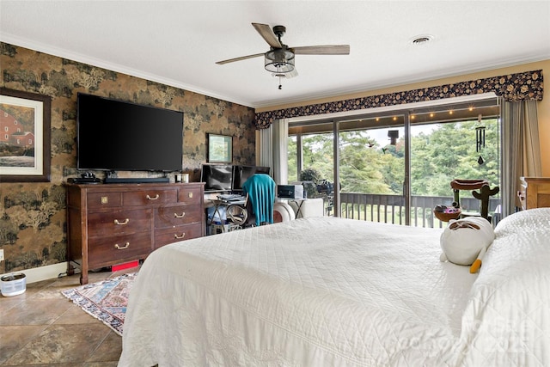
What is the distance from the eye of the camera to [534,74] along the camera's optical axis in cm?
341

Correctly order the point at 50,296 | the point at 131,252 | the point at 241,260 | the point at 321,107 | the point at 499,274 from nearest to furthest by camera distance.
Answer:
1. the point at 499,274
2. the point at 241,260
3. the point at 50,296
4. the point at 131,252
5. the point at 321,107

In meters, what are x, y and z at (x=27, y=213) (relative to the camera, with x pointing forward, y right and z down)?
(3.18, -2.59, 0.31)

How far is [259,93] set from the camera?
508cm

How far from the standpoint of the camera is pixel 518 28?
2.77 m

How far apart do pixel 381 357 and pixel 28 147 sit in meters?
3.75

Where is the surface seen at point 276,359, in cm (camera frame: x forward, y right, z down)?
(113, 0, 65)

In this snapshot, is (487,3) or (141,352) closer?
(141,352)

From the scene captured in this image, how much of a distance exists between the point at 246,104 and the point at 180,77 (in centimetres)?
165

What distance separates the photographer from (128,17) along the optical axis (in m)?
2.60

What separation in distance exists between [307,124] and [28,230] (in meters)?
4.26

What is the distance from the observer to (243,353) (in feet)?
4.04

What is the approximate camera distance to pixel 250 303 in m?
1.24

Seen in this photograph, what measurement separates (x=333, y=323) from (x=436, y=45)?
322 cm

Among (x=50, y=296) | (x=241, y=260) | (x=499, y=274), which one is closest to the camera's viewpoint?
(x=499, y=274)

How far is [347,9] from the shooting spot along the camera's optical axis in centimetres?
246

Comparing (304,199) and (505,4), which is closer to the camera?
(505,4)

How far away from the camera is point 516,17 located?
2.58 metres

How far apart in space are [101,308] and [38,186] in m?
1.62

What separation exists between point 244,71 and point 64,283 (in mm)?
3194

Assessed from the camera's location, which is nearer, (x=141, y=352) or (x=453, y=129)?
(x=141, y=352)

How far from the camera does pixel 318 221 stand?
8.45ft

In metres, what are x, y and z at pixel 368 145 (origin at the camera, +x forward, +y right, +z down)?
(4.88, 1.50, -0.61)
